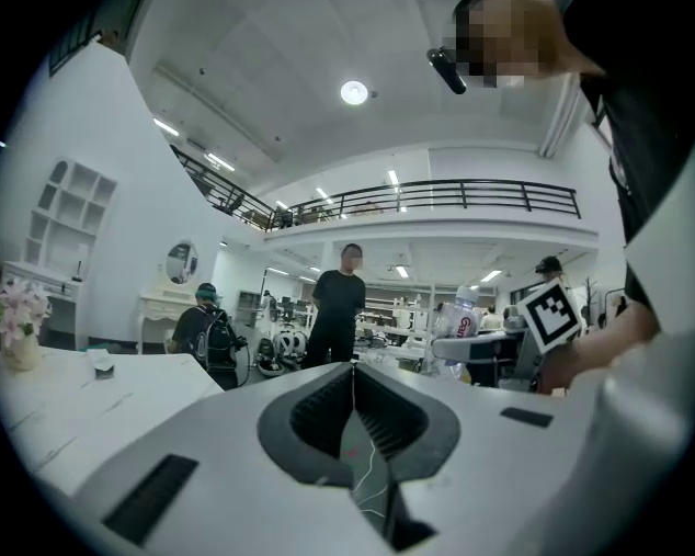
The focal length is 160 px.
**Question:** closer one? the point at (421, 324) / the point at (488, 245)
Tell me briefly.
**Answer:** The point at (488, 245).

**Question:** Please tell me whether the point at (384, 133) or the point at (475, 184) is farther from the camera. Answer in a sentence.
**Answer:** The more distant is the point at (384, 133).

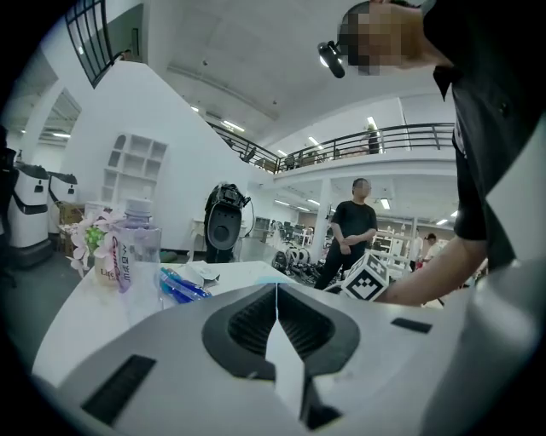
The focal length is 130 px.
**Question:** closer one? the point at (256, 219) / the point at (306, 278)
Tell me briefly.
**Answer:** The point at (306, 278).

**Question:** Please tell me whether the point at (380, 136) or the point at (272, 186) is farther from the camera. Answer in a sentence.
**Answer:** The more distant is the point at (272, 186).

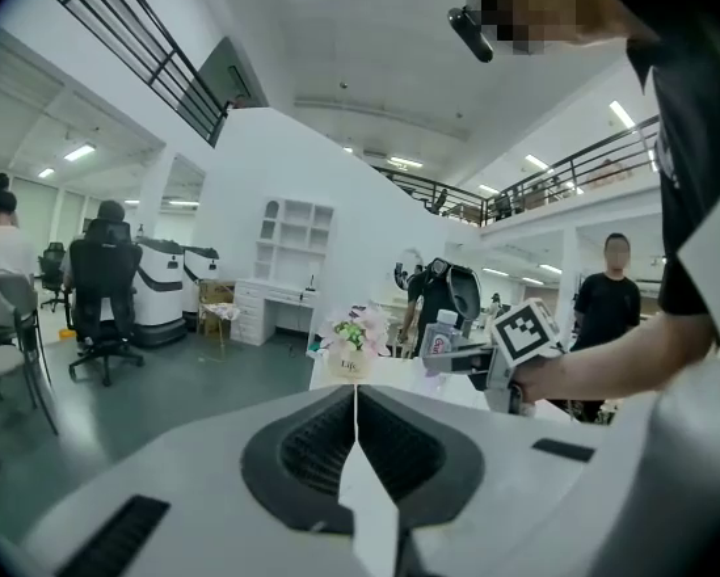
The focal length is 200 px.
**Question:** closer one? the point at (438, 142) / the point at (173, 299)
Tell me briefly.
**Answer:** The point at (173, 299).

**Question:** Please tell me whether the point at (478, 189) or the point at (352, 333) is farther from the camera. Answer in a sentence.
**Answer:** The more distant is the point at (478, 189).

